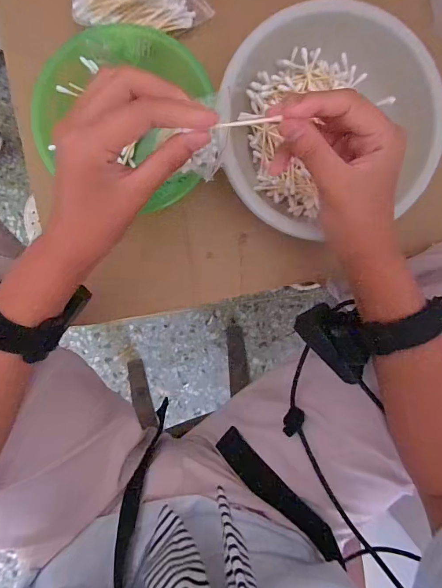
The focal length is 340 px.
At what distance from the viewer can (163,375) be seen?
0.81m

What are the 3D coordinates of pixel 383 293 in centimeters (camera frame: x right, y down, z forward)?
(12.3, -0.1, 27.0)

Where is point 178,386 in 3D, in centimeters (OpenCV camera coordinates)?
(-10.2, 21.5, 81.3)

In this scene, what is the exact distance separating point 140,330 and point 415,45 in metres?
0.69

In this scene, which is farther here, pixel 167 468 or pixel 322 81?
pixel 167 468

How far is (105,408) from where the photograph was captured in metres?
0.40

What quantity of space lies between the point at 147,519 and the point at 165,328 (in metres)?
0.48

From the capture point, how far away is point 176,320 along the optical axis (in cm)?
80.2

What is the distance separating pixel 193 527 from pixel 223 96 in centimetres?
37.0

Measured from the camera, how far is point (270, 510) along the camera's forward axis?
381mm

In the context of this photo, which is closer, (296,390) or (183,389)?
(296,390)

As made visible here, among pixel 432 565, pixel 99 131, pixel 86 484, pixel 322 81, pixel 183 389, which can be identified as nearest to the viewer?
pixel 99 131

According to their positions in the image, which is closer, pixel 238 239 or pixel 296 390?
pixel 238 239

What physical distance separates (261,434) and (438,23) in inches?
19.04

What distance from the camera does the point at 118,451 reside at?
0.39m

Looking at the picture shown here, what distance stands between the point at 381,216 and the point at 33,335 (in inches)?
10.19

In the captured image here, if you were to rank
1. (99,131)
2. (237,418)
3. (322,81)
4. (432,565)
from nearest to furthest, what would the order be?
(99,131)
(432,565)
(322,81)
(237,418)

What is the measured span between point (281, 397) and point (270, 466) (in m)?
0.08

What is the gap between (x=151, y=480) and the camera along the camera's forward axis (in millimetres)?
372

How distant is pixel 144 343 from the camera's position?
79.7 centimetres

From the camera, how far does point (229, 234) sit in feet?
1.17

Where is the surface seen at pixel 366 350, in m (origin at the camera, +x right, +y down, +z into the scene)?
(0.118, 0.046, 0.292)

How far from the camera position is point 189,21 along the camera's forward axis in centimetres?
31.1
